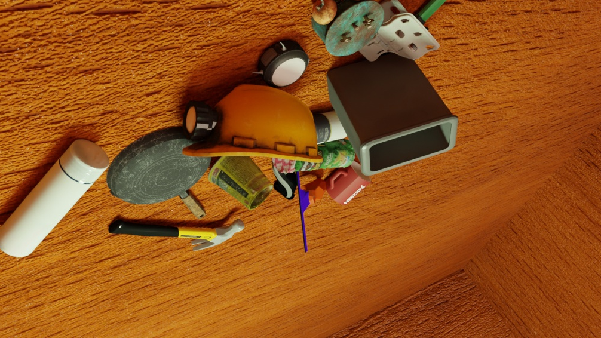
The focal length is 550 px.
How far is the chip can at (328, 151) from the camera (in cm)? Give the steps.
Opposite edges: (272, 165), (354, 151)
Physical size parallel to the image plane ~ 19.1 cm
Size in the image = sqrt((354 - 272)**2 + (165 - 151)**2) = 83 px
Depth = focal length * physical size / size in the image = 550 * 19.1 / 83 = 126.6 cm
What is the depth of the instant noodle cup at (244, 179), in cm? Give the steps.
Opposite edges: (217, 160), (267, 196)
Physical size parallel to the image plane ~ 12.7 cm
Size in the image = sqrt((267 - 217)**2 + (196 - 160)**2) = 62 px
Depth = focal length * physical size / size in the image = 550 * 12.7 / 62 = 112.7 cm
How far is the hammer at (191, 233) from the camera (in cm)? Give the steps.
Opposite edges: (108, 229), (242, 229)
Physical size parallel to the image plane ~ 29.8 cm
Size in the image = 242 - 108 = 134 px
Depth = focal length * physical size / size in the image = 550 * 29.8 / 134 = 122.3 cm
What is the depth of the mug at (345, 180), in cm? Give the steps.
Opposite edges: (328, 194), (361, 166)
Physical size parallel to the image plane ~ 11.5 cm
Size in the image = sqrt((361 - 328)**2 + (194 - 166)**2) = 43 px
Depth = focal length * physical size / size in the image = 550 * 11.5 / 43 = 147.1 cm
